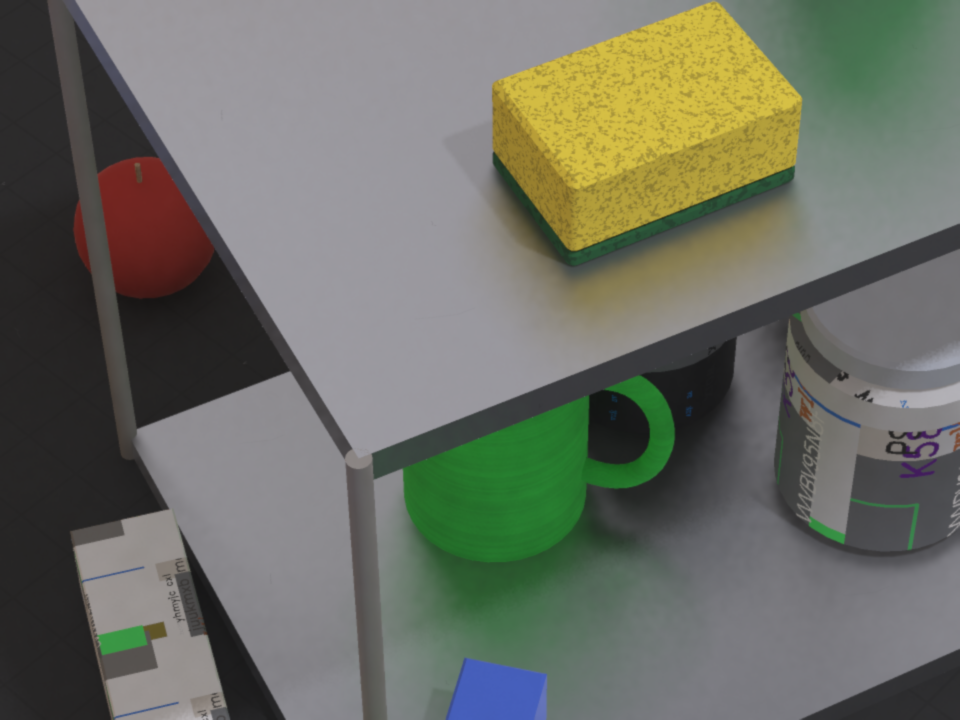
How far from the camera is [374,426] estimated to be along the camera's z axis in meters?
0.894

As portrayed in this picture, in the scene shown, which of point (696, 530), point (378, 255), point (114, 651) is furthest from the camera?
point (696, 530)

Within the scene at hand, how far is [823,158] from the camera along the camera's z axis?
970mm

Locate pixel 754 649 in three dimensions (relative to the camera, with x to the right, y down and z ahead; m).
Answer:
(0.112, 0.118, 1.161)

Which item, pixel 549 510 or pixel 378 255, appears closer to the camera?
pixel 378 255

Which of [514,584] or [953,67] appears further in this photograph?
[514,584]

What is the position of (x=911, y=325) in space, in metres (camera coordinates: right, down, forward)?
(0.169, -0.014, 1.119)

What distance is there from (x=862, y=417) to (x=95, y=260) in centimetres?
31.3

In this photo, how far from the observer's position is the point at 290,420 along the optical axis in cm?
124.3

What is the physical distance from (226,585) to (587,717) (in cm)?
16.2

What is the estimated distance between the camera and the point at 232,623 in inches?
46.16

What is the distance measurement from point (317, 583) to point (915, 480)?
0.249m

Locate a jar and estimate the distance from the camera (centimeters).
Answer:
(876,411), 112.2 centimeters

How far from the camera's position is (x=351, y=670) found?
1156 millimetres

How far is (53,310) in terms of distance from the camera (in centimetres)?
130.5

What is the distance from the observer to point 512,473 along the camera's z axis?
45.21 inches

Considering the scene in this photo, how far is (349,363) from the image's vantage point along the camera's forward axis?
91.1 centimetres

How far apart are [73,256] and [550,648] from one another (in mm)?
320
